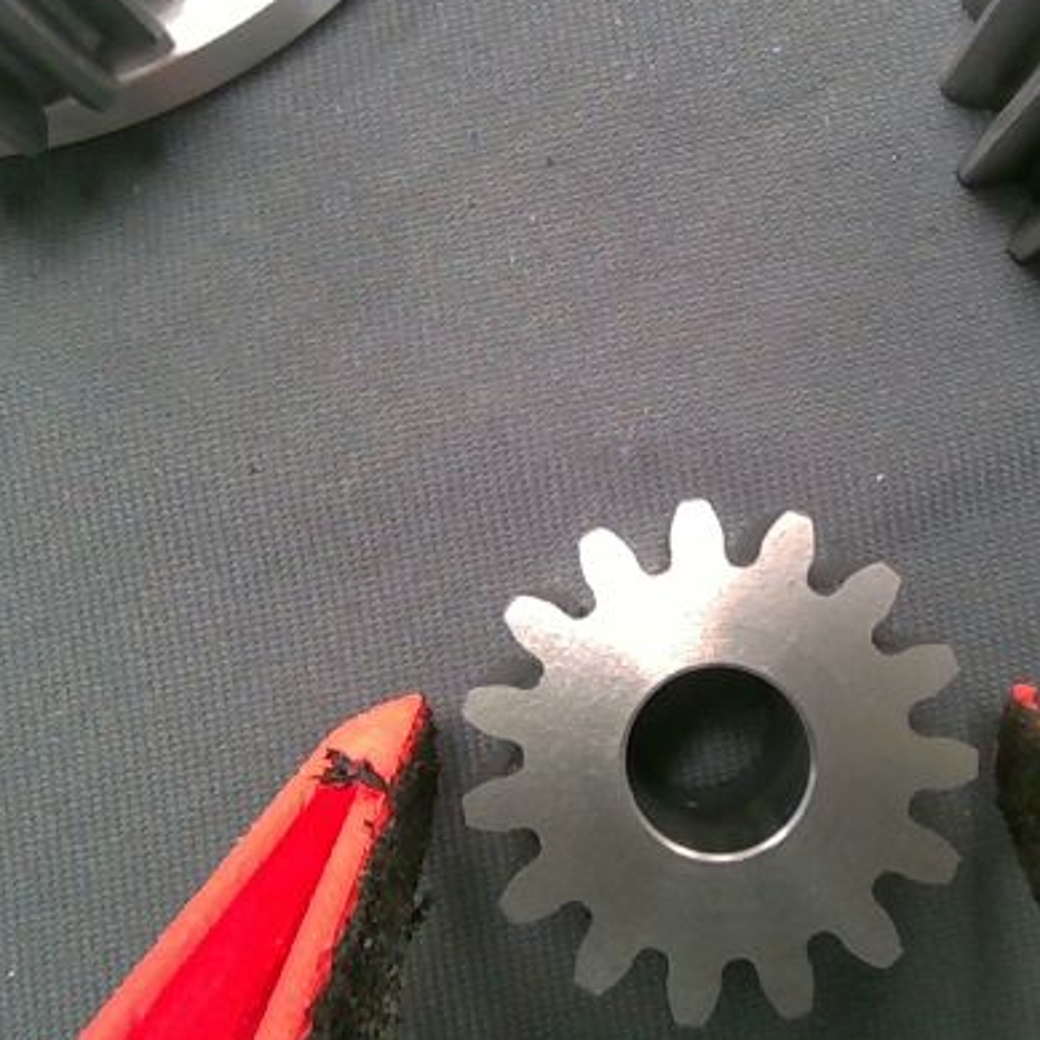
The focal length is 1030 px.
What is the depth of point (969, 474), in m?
0.107
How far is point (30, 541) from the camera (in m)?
0.107
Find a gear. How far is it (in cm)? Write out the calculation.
Pixel: (696, 886)
Edges: (720, 525), (720, 990)
Size in the image = 990 - 525 = 465 px
Real size ≈ 3.7 cm
Distance from the camera = focal length · real size / size in the image = 1030 · 3.7 / 465 = 8.2 cm
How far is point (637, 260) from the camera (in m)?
0.109
